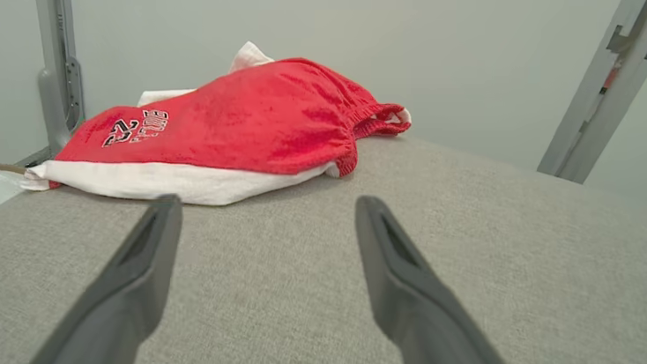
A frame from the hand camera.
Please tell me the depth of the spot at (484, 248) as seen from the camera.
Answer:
342 millimeters
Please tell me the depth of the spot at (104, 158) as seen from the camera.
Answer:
339 millimeters
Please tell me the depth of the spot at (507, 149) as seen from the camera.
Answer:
797 millimeters
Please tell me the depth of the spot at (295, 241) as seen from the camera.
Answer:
308 millimeters
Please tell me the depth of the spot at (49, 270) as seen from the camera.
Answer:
247 millimeters
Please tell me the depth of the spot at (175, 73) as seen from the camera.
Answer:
870 millimeters
